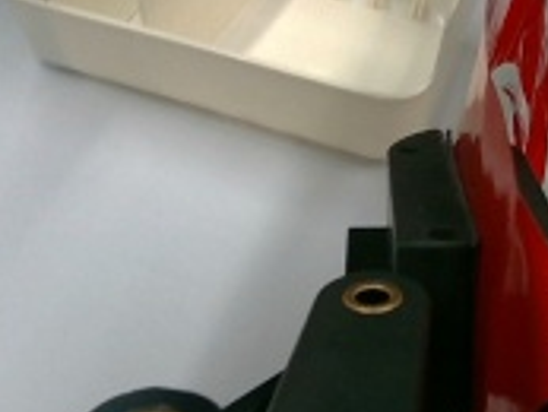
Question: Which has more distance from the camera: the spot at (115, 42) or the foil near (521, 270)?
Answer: the spot at (115, 42)

